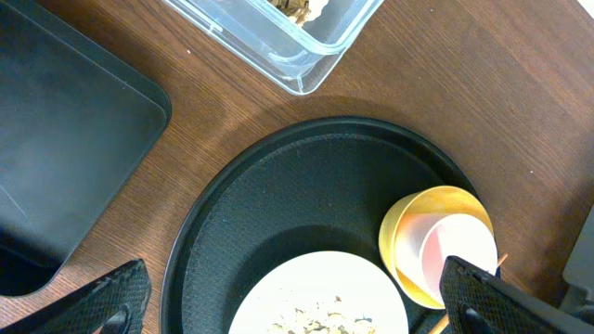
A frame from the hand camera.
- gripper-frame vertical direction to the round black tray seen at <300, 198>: down
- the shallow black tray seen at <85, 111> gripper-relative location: left: 18.4 cm; up: 0.1 cm; forward: 18.4 cm
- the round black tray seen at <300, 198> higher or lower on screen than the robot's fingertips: higher
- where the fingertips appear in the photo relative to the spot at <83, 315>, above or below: above
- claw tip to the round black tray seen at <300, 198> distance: 21.3 cm
